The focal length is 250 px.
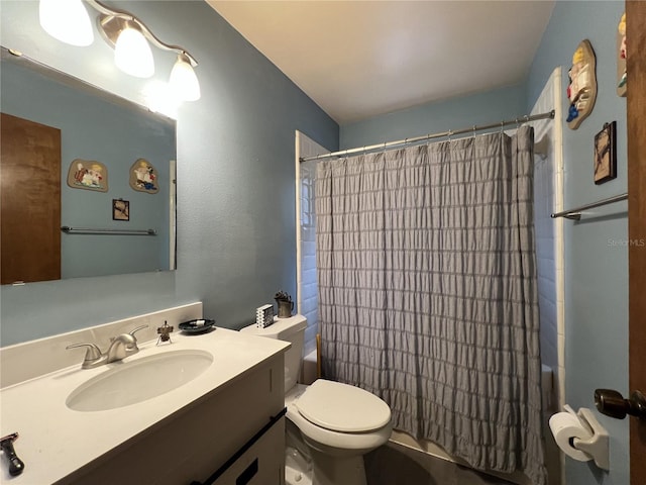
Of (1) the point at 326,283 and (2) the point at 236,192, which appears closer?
(2) the point at 236,192

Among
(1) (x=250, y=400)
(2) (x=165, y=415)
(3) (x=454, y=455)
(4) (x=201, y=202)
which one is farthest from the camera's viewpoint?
(3) (x=454, y=455)

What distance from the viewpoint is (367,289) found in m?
1.69

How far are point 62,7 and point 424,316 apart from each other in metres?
1.97

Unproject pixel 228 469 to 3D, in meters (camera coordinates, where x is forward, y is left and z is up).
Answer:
(0.72, 0.27, -0.65)

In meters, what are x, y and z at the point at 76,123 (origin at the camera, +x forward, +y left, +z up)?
(0.85, 0.83, 0.40)

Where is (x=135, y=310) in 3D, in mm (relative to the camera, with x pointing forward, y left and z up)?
(992, 735, -267)

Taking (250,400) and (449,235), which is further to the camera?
(449,235)

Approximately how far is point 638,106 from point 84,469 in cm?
115

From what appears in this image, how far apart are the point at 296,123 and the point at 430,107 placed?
46.9 inches

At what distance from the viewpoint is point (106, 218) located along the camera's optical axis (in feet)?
3.03

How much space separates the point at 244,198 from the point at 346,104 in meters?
1.38

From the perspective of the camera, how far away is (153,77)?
1.07 m

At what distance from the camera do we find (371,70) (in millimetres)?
1766

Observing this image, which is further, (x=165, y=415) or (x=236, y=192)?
(x=236, y=192)

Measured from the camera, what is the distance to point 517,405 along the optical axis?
52.4 inches

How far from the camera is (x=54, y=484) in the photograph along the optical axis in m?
0.39

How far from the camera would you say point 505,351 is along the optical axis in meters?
1.33

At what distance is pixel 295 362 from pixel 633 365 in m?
1.38

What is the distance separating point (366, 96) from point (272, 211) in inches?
50.5

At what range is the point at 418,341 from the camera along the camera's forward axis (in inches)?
61.2

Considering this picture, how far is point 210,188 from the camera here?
50.7 inches

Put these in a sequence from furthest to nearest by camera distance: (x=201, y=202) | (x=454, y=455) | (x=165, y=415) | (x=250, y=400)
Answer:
(x=454, y=455), (x=201, y=202), (x=250, y=400), (x=165, y=415)
